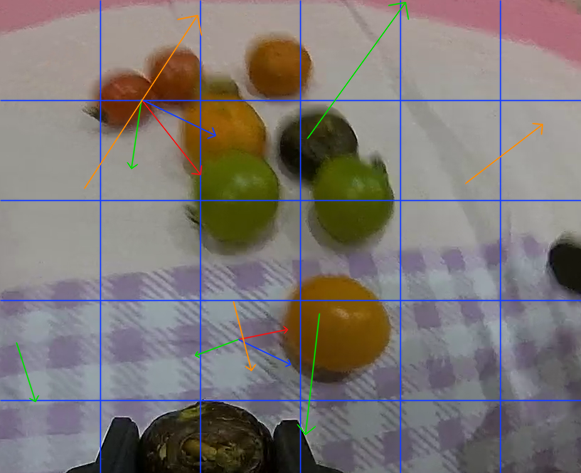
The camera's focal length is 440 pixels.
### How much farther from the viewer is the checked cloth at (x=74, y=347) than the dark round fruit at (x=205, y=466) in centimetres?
5.6 cm

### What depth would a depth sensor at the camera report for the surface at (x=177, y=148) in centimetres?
21.5 cm

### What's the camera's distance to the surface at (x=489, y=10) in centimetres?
41.8 cm

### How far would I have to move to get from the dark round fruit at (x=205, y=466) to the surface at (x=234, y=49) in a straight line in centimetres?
25.7 cm

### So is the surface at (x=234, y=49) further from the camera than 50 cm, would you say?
No

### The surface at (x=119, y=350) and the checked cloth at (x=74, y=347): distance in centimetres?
1.9 cm

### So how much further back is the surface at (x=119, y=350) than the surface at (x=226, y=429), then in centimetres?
5.0 cm

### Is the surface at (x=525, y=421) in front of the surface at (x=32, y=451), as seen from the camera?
No

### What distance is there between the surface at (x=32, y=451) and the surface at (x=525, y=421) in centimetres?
20.8 cm

